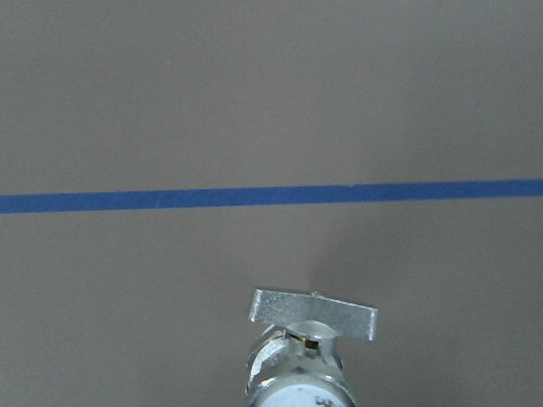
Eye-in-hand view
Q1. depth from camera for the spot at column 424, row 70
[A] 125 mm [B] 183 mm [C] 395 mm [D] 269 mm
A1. D

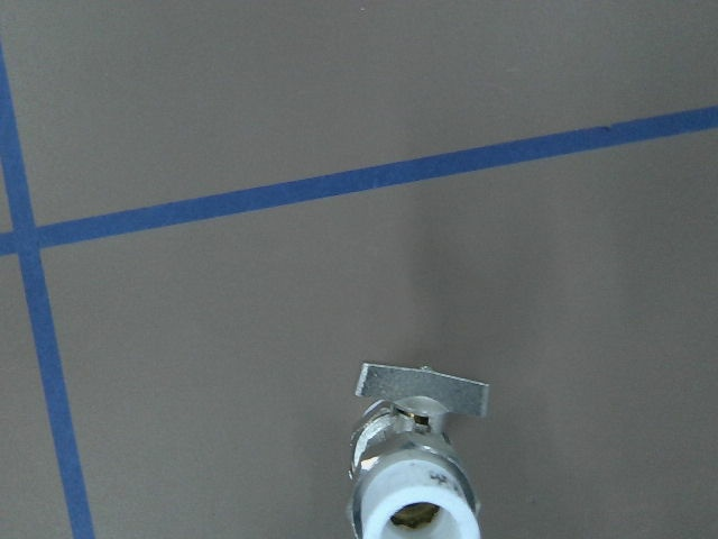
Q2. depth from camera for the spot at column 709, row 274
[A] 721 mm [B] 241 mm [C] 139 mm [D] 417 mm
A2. B

